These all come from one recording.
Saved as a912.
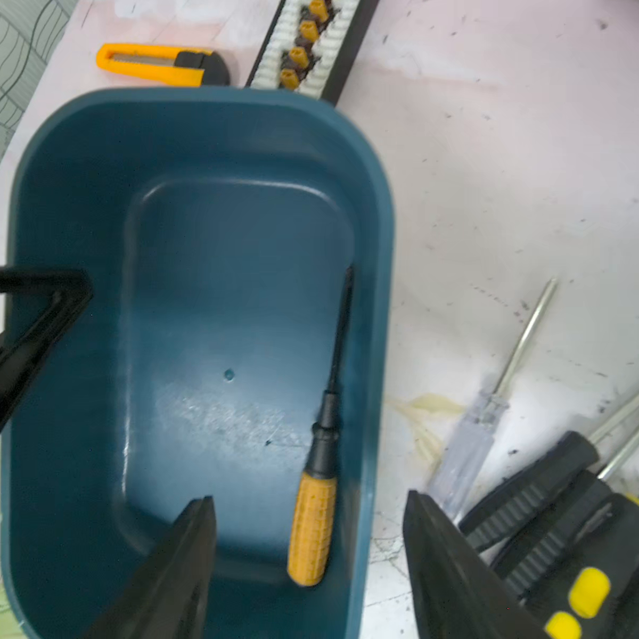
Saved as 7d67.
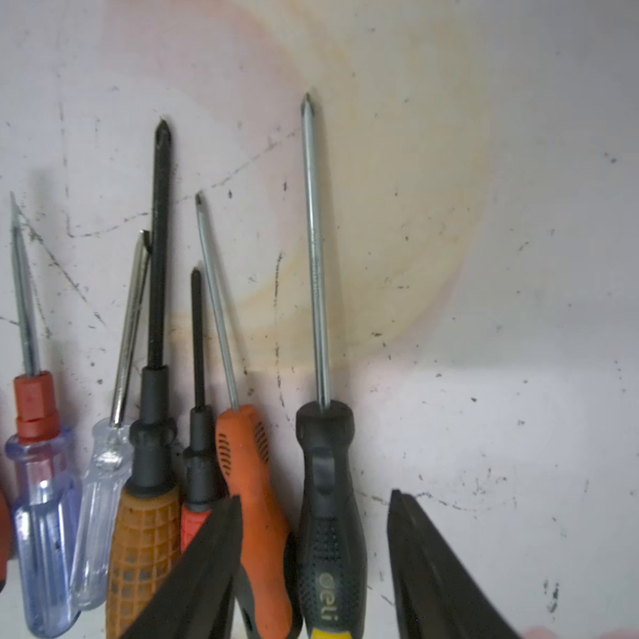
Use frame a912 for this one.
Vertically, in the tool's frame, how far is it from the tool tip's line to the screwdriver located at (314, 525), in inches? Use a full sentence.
In the eye-in-hand camera, the up/down gap between the gripper's aim and the screwdriver located at (314, 525) is 2.9 inches down.
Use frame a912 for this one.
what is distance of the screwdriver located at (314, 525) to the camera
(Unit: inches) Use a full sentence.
The range from the camera to the screwdriver located at (314, 525) is 6.8 inches.
